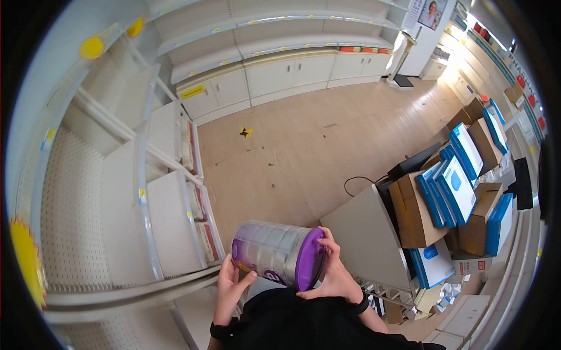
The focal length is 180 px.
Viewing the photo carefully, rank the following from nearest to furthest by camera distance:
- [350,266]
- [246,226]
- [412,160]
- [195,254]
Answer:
[246,226]
[412,160]
[195,254]
[350,266]

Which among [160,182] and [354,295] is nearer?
[354,295]

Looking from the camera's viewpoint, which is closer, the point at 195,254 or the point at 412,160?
the point at 412,160

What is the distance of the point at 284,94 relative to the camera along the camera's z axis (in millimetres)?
1802

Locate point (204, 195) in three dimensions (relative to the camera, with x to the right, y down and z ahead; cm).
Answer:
(-54.8, 12.3, 124.6)

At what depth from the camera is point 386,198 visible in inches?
23.37

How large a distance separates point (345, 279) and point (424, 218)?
33.9 centimetres

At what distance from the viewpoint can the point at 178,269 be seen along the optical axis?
2.476 feet

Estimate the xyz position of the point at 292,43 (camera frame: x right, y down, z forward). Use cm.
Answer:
(12.6, -120.5, 124.5)

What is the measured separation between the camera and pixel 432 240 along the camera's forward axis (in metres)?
0.37

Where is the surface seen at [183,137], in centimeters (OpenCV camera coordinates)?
(-73.2, -32.7, 121.9)

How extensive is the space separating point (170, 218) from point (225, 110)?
1.23 m

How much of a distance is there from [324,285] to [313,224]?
1.12 meters

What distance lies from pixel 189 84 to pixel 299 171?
3.978ft

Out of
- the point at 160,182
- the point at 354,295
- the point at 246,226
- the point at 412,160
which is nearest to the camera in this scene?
the point at 354,295

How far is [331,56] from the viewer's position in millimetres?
1429

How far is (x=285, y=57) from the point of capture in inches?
54.13

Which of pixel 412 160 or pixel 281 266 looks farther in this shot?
pixel 412 160

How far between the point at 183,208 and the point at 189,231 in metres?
0.13

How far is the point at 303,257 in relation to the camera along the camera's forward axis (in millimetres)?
277

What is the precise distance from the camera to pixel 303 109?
71.42 inches

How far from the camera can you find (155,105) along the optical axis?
1115 mm

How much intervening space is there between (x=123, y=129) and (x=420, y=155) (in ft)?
4.61
